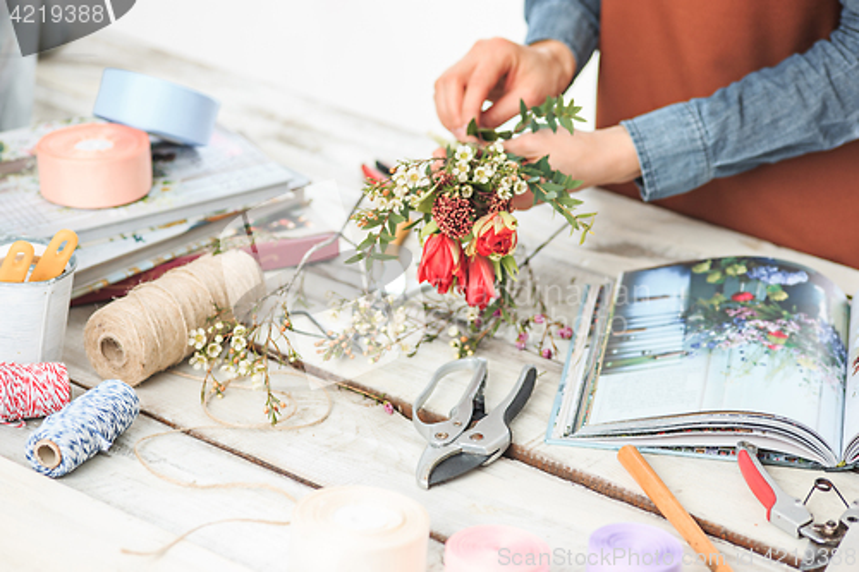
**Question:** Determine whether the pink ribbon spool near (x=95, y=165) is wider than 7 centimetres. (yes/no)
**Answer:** Yes.

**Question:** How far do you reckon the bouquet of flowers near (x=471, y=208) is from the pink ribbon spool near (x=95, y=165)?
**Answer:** Around 39.1 centimetres, point to point.

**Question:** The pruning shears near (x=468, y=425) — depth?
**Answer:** Estimated at 105.7 centimetres.

